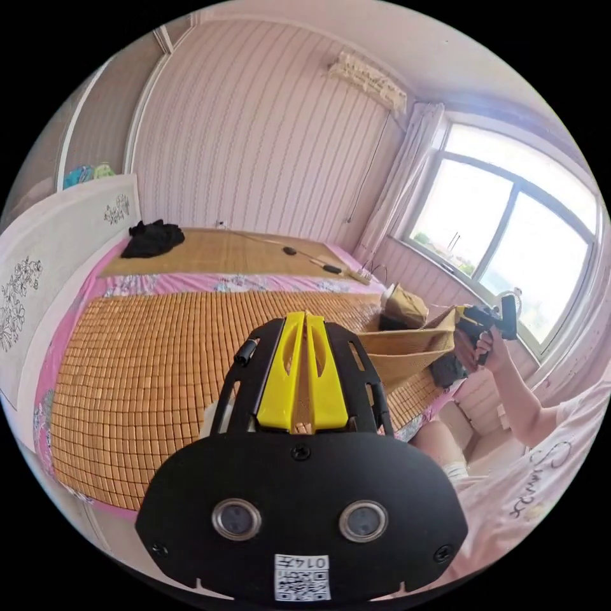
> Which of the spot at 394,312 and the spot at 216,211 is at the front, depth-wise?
the spot at 394,312
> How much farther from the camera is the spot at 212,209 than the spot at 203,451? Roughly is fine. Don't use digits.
one hundred forty-three centimetres
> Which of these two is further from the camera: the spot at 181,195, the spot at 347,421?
the spot at 181,195
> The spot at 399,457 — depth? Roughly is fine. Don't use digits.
four centimetres
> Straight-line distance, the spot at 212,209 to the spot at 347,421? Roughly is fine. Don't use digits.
two hundred one centimetres
